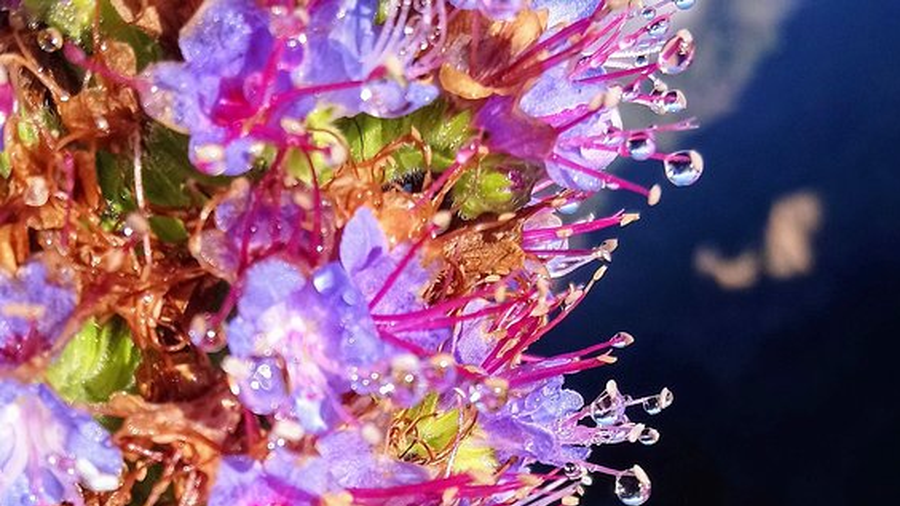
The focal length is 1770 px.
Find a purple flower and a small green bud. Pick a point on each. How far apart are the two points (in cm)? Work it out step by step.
Purple flower: at (326, 328), depth ≈ 8.5 cm
Small green bud: at (96, 363), depth ≈ 8.7 cm
Difference across the image ≈ 1.2 cm
Depth difference = 8.7 − 8.5 = 0.2 cm
Distance = √(difference across the image² + depth difference²) = √(1.2² + 0.2²) = 1.2 cm
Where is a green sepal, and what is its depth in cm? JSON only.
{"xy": [409, 157], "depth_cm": 9.6}
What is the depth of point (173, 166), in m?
0.09
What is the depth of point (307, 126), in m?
0.09
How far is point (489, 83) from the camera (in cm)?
9.7
